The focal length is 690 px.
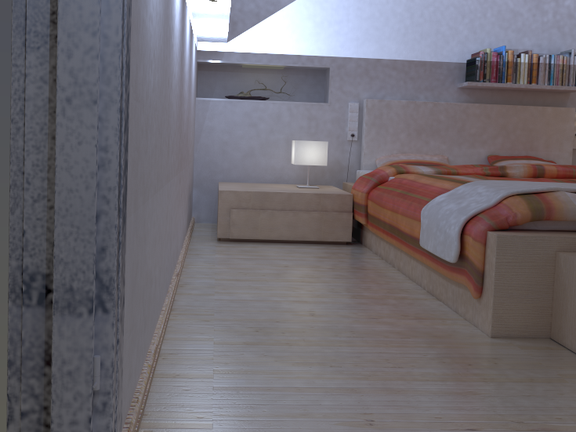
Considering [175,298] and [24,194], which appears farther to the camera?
[175,298]

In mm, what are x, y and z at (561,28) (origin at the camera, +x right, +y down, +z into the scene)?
(2137, -1465, 5434)

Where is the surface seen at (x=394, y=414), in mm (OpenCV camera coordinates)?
(257, 477, 1704)

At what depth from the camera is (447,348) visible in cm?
228

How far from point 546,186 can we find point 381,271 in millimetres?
1152

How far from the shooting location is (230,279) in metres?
3.23

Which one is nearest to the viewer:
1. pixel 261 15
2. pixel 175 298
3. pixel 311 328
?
pixel 311 328

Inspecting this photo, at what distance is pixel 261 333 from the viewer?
7.71 feet

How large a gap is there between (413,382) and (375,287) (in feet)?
4.15

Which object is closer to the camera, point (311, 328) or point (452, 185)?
point (311, 328)

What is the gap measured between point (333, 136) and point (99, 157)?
4.24 meters

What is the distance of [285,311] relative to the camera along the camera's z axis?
2664 mm

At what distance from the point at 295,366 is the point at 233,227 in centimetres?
242

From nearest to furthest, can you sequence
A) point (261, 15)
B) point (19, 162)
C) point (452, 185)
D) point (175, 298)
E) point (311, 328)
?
point (19, 162)
point (311, 328)
point (175, 298)
point (452, 185)
point (261, 15)

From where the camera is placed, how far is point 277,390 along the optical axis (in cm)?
182

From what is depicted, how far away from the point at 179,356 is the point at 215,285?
1.01 m

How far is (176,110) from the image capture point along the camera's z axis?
2.87m

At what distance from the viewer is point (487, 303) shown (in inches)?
96.8

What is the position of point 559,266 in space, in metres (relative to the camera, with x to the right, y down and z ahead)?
(0.92, 0.17, 2.39)

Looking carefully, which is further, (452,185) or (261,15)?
(261,15)

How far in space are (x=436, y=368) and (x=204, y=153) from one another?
11.5 feet

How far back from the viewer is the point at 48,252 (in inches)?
48.0

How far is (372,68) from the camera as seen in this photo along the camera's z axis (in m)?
5.32
